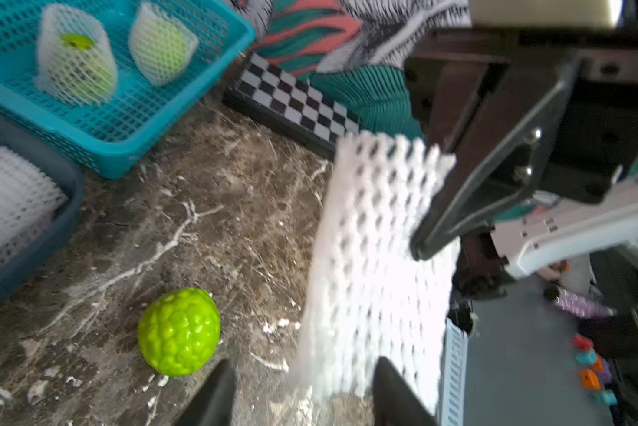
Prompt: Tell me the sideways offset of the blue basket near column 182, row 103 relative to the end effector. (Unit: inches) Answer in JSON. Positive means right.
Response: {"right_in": -5.5}

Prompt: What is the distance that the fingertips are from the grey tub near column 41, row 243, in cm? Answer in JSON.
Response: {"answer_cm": 28.4}

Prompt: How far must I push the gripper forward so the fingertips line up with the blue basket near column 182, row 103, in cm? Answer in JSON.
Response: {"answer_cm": 29.4}

